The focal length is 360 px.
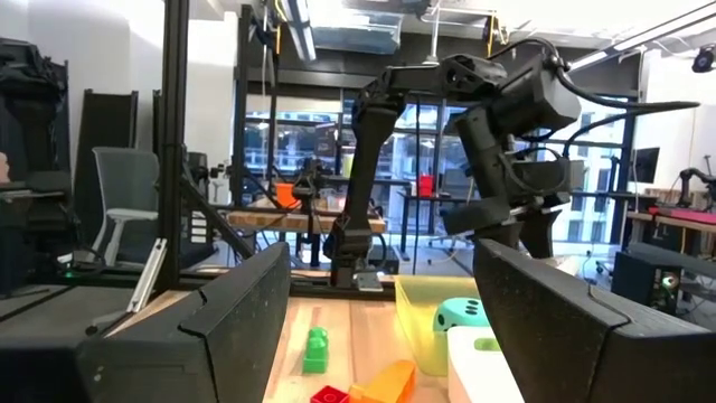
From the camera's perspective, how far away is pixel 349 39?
12.634 feet

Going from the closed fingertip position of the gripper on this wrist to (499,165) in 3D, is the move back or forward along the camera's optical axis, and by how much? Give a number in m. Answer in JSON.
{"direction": "forward", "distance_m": 0.301}

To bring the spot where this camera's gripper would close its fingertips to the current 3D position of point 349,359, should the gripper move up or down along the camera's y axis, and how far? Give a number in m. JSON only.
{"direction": "down", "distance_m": 0.212}

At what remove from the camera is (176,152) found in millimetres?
723

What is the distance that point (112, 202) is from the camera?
2.029 m

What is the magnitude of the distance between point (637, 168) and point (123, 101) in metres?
4.997

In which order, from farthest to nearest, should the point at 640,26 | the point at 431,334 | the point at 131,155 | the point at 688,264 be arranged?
1. the point at 640,26
2. the point at 688,264
3. the point at 131,155
4. the point at 431,334

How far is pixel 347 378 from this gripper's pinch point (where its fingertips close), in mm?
427

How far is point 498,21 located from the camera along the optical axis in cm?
383.5

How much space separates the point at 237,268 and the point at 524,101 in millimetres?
372

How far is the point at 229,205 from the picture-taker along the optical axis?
205.3 cm

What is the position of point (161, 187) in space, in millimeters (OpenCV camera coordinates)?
(-387, -24, 726)

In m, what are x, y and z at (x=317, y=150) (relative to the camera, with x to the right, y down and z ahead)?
(-0.444, -0.561, 4.219)

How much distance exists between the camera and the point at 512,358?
87 millimetres

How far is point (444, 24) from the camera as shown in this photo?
4.005 m

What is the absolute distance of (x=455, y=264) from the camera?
3850 millimetres

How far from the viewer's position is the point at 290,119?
420.7 cm

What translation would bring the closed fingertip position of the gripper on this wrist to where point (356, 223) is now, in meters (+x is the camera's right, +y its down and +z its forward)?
(-0.010, 0.029, 0.626)

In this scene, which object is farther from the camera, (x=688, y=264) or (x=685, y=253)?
(x=685, y=253)

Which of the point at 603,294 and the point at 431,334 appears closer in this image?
the point at 603,294

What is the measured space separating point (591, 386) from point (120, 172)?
2423 millimetres

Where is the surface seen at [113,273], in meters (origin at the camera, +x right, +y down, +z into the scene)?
(-0.528, 0.162, 0.790)

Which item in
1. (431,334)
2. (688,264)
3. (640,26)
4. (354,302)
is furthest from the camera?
(640,26)

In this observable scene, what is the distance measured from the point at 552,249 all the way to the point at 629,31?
423.4cm

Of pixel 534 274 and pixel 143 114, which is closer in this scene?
pixel 534 274

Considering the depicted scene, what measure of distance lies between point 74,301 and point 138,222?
1.513 m

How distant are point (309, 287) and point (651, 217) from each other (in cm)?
366.5
